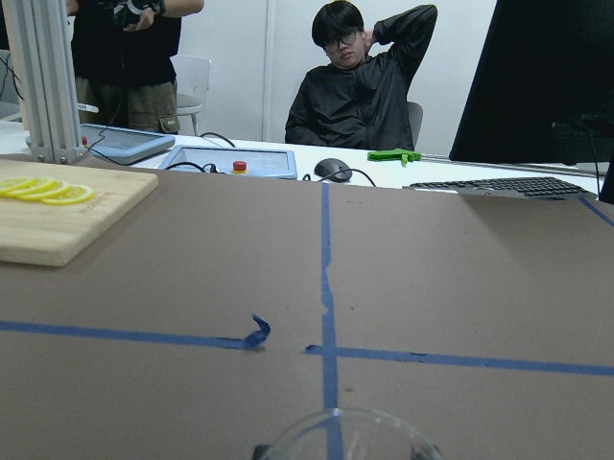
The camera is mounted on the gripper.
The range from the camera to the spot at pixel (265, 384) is 0.288 m.
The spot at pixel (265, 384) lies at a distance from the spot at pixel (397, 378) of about 0.090 m.
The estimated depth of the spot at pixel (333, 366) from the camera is 0.309 m.
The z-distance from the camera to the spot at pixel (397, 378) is 0.304 m.
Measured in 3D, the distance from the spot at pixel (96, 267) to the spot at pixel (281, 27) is 2.244 m.
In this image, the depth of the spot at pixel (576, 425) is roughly 0.277 m.
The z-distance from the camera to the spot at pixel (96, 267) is 0.403 m.
